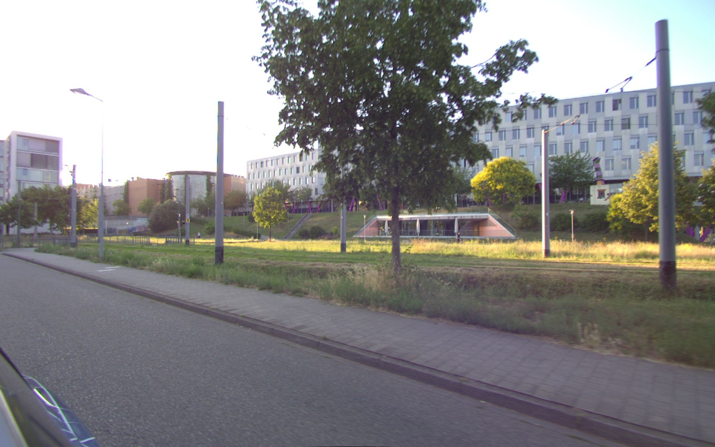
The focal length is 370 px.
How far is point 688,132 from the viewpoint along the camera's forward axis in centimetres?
6633

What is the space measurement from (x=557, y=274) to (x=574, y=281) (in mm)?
541

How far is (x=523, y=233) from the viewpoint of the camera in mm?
54887

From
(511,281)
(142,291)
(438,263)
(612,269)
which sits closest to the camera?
(142,291)

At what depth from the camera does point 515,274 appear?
34.1 ft

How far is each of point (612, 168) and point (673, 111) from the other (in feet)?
245

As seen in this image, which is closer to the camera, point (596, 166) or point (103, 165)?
point (103, 165)

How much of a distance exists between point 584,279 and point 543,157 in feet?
34.1

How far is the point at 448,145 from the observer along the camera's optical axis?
21.6ft

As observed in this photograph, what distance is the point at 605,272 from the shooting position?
10.8m

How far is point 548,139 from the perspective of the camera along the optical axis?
18328mm

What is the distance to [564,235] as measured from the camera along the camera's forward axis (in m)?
51.4

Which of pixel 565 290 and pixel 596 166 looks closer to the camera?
pixel 565 290

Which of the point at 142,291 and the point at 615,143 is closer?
the point at 142,291

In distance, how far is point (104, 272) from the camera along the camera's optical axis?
13115mm

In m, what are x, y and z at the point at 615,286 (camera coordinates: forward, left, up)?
(9.25, -6.56, -1.55)

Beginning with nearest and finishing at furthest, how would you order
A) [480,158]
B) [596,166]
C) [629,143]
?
[480,158], [596,166], [629,143]

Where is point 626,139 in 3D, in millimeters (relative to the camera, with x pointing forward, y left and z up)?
(69756, -51510, 15006)

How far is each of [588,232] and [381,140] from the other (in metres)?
53.8

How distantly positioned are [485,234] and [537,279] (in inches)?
2319

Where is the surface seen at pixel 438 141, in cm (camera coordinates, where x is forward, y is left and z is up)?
(644, -150, 136)

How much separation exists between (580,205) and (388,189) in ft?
200

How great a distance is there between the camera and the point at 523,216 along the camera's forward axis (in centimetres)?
5583
